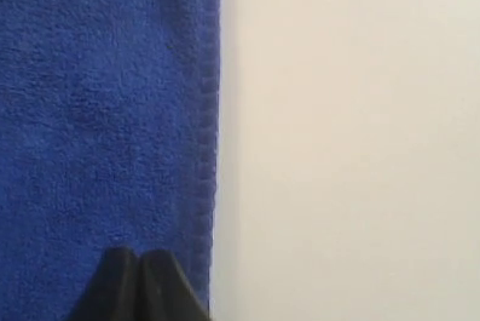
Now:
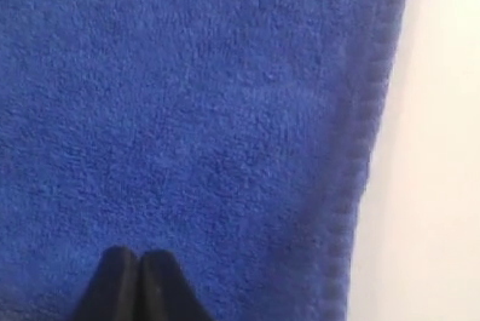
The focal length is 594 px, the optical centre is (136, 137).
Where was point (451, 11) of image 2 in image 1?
[263, 151]
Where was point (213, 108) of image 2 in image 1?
[66, 276]
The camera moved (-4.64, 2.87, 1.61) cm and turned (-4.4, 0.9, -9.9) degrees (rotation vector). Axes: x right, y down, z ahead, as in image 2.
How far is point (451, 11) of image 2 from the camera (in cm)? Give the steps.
Match in image 1: (263, 151)
Lens distortion: small
Corrected for the turn = (263, 151) rotated by (4.4, -0.9, 9.9) degrees = (253, 126)
Disparity in x = 253 - 451 = -198 px
Pixels from centre = 253 - 136 = 117 px
Depth = (focal length * move right - pixels from centre * move ahead) / disparity = (594 * (-4.64) - 117 * 1.61) / (-198) = (-2756.16 - 188.37) / (-198) = -2944.53 / (-198) = 14.9 cm
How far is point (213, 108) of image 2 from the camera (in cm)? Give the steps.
Match in image 1: (66, 276)
Lens distortion: small
Corrected for the turn = (66, 276) rotated by (4.4, -0.9, 9.9) degrees = (39, 214)
Disparity in x = 39 - 213 = -174 px
Pixels from centre = 39 - 136 = -97 px
Depth = (focal length * move right - pixels from centre * move ahead) / disparity = (594 * (-4.64) - (-97) * 1.61) / (-174) = (-2756.16 - (-156.17)) / (-174) = -2599.99 / (-174) = 14.9 cm
